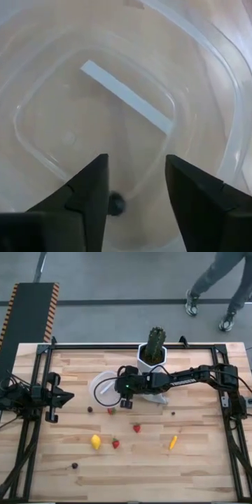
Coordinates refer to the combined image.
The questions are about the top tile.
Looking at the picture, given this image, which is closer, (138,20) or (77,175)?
(77,175)

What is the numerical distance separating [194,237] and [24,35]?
0.174 metres

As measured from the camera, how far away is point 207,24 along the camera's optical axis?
0.788 ft

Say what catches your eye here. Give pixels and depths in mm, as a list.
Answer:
- tupperware (228, 133): 201 mm

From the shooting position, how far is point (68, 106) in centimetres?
16.3

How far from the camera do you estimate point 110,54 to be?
0.185 m

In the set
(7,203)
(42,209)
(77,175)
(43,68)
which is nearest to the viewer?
(42,209)

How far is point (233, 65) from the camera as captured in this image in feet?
0.758

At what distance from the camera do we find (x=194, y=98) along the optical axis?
0.199 metres

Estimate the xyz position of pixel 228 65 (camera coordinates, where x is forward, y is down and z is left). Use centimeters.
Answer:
(22.7, -6.0, -10.2)

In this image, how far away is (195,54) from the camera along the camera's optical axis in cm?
21.5

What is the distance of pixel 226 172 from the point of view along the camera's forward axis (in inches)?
7.38

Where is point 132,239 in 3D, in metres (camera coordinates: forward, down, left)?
(0.148, 0.073, -0.004)

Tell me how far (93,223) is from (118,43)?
0.515 feet

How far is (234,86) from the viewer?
0.730 ft

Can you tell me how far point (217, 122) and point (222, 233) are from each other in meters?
0.152

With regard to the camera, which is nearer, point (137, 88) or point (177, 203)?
point (177, 203)

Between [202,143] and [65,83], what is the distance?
0.388ft
